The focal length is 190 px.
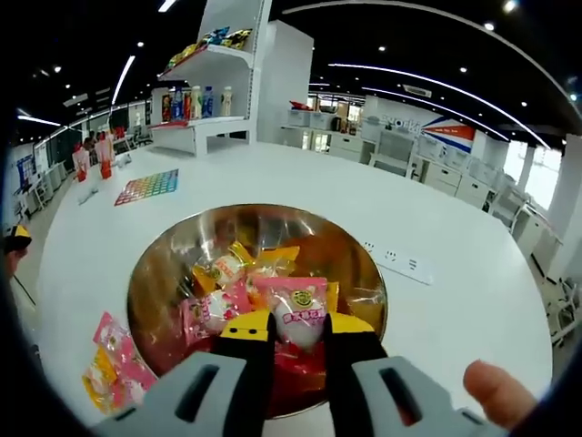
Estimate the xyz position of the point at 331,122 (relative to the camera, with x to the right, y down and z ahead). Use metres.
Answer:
(0.408, -1.232, 2.188)

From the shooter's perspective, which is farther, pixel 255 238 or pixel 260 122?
pixel 260 122

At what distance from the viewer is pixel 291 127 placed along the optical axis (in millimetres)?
2424

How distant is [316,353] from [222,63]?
1.165 m

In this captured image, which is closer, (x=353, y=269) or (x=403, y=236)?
(x=353, y=269)

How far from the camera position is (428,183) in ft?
5.581

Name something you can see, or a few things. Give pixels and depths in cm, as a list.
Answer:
- steel bowl (150,274): 12.5 cm

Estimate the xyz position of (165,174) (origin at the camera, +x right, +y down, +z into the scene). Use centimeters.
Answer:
(-46.4, -15.8, 53.7)

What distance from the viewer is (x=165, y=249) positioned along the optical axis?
0.492 feet

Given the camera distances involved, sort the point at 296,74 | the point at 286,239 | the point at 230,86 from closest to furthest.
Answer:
the point at 286,239, the point at 230,86, the point at 296,74

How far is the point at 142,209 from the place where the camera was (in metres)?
0.341

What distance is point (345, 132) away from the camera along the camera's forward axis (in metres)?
2.177

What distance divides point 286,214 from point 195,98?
88.6 cm

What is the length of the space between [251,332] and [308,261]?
0.110m

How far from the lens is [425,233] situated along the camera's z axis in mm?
360

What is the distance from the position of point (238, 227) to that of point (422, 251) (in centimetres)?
32.1

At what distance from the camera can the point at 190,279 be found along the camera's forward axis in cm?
17.0

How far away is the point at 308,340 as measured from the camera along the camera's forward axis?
9.2cm
